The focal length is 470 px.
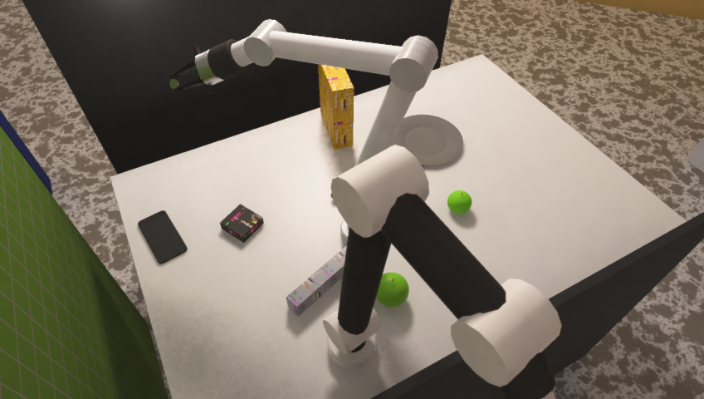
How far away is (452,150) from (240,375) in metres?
0.836

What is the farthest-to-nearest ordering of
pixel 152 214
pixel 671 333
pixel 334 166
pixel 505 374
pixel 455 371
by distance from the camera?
1. pixel 671 333
2. pixel 334 166
3. pixel 152 214
4. pixel 455 371
5. pixel 505 374

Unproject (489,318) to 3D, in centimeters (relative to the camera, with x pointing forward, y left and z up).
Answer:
(49.2, -14.3, -12.4)

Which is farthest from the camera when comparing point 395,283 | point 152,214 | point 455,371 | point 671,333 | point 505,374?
point 671,333

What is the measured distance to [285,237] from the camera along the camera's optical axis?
1195mm

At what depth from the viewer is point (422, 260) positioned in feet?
1.716

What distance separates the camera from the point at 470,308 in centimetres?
50.6

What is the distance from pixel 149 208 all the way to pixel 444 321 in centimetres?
80.9

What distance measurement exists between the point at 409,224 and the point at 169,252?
81.6 cm

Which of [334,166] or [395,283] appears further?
[334,166]

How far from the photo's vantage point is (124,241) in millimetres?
2166

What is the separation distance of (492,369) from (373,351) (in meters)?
0.510

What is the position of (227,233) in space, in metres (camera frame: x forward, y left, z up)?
(1.200, 0.316, -0.088)

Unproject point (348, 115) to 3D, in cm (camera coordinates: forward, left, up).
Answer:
(131.4, 1.0, 23.3)

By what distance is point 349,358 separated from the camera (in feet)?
3.158

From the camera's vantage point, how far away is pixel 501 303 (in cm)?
50.3

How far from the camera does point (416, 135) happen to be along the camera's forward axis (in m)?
1.434

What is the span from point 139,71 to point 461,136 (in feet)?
3.207

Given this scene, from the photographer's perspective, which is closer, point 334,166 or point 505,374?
point 505,374

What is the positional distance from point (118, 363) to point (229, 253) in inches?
18.23

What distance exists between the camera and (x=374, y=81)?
1888 mm

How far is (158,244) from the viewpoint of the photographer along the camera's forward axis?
116.7cm

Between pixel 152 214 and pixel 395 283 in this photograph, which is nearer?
pixel 395 283
